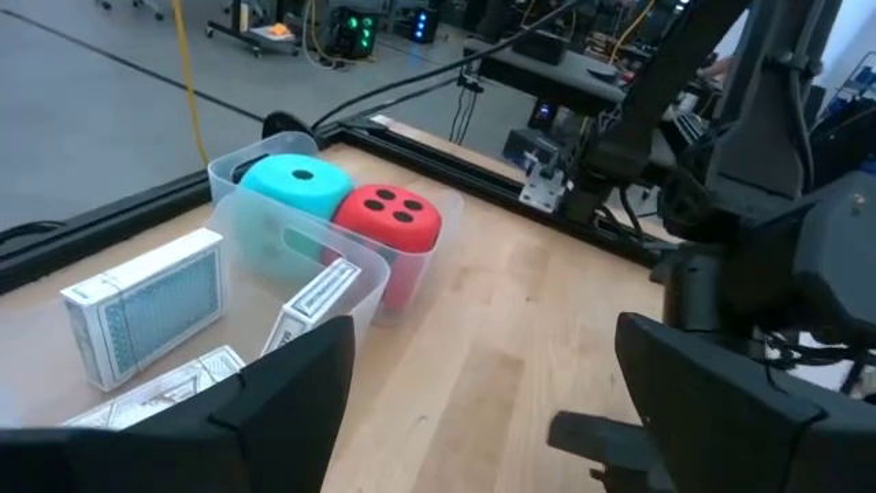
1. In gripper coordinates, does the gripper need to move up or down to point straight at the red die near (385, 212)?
down
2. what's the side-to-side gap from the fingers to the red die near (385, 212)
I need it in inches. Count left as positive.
2.2
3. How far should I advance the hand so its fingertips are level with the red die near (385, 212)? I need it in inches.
9.7
